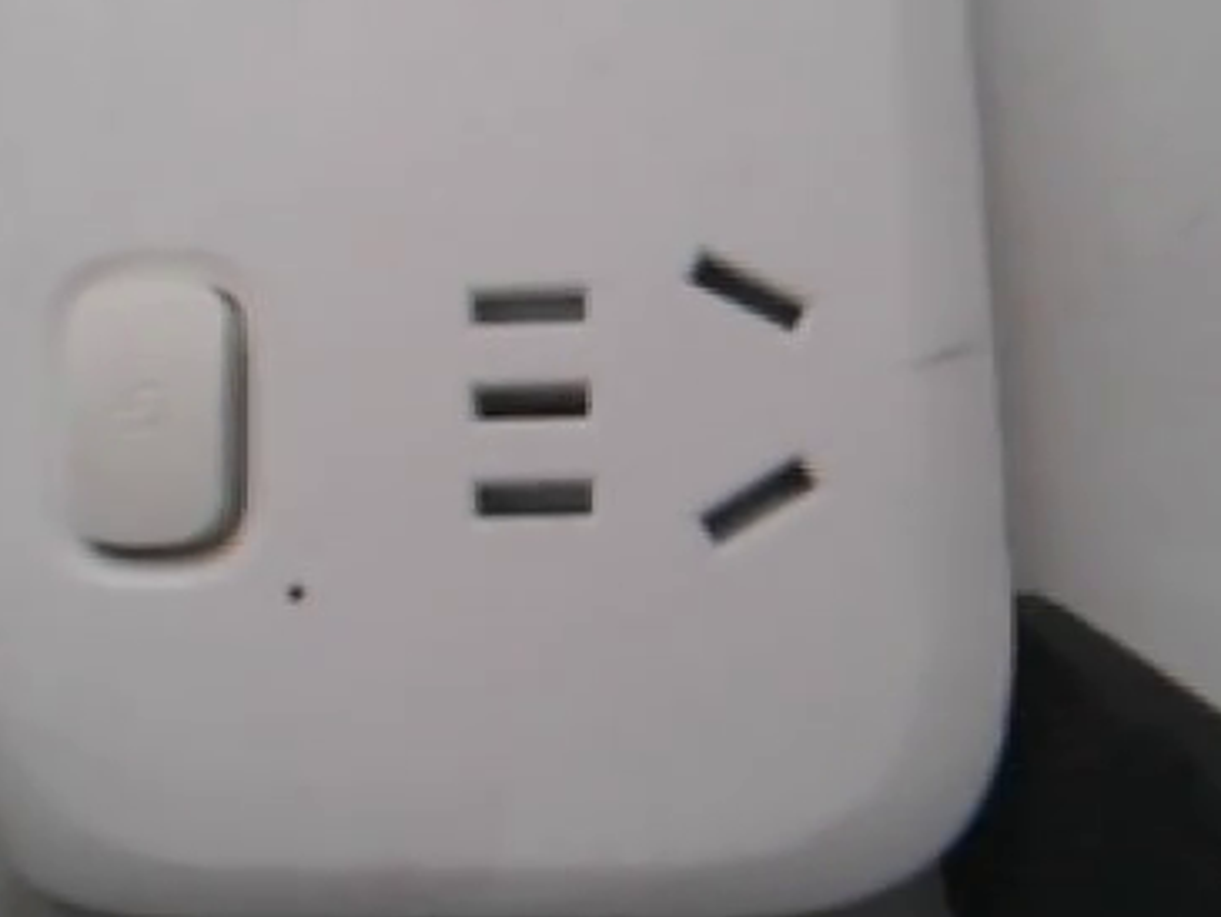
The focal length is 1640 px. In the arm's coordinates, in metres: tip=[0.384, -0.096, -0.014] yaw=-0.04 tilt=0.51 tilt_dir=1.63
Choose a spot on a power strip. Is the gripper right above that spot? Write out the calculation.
Power strip: pixel (463, 513)
Spot straight below the gripper: (475, 793)
Offset right in the picture ≈ 0.000 m
Offset up in the picture ≈ 0.019 m
Picture right, in the arm's axes = (cos(yaw), sin(yaw)) = (cos(-0.04), sin(-0.04)) = (0.999, -0.040)
Picture up, in the arm's axes = (-sin(yaw), cos(yaw)) = (0.040, 0.999)
Move = offset right × picture right + offset up × picture up = 0.000 × (0.999, -0.040) + 0.019 × (0.040, 0.999) = (0.001, 0.019) m
New position = tip + move = (0.384, -0.096) + (0.001, 0.019) = (0.385, -0.077) m
Length of the move = √(0.001² + 0.019²) = 0.019 m
Lined up (within 0.02 m)? 0.019 < 0.02, so yes
